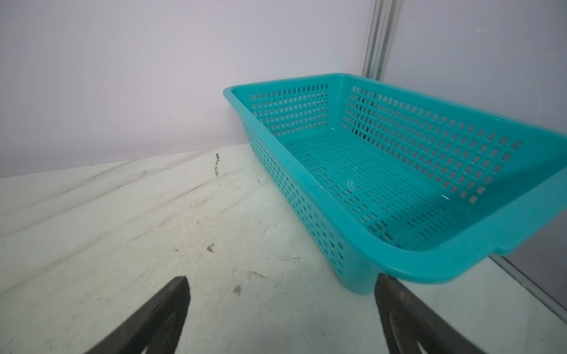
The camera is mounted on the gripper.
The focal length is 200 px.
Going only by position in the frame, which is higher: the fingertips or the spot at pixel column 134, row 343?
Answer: The fingertips.
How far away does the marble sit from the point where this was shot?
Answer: Approx. 9.6 inches.
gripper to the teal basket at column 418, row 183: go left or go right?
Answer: Right.
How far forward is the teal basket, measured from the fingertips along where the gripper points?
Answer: Approx. 8.0 inches.
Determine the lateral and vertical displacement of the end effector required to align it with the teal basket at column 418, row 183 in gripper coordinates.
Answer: Right by 8.1 inches and down by 2.3 inches.
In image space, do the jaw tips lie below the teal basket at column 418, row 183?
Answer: Yes.
